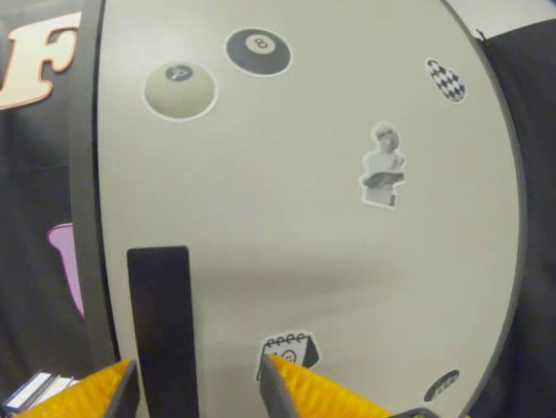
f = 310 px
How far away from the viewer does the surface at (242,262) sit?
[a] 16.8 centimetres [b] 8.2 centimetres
a

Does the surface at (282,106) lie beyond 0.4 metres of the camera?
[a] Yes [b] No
b

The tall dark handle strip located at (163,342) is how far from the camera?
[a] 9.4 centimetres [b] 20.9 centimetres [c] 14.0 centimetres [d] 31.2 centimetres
c

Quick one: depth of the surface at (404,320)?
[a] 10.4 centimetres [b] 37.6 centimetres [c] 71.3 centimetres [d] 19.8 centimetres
d

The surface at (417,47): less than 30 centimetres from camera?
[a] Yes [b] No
a

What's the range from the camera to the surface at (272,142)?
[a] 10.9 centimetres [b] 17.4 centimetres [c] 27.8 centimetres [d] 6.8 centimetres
b

